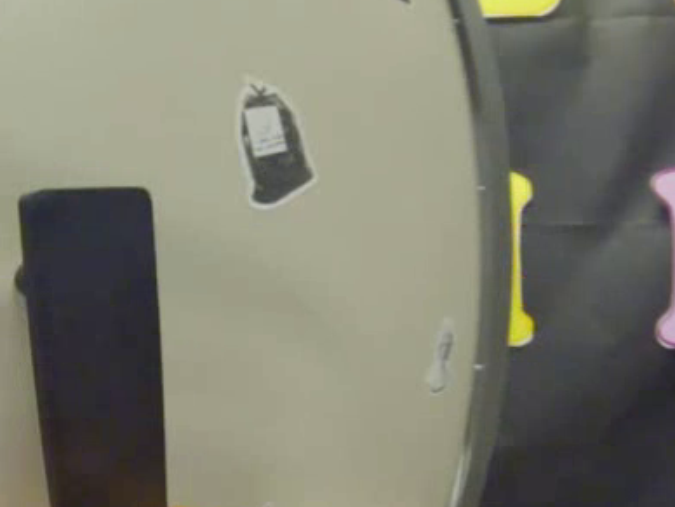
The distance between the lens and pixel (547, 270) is 84.0 cm.
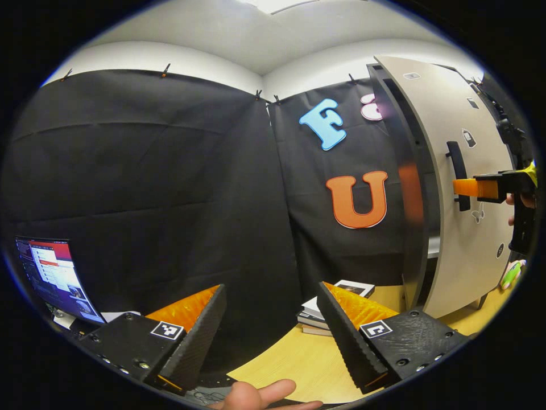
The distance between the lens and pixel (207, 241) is 73.3 cm.
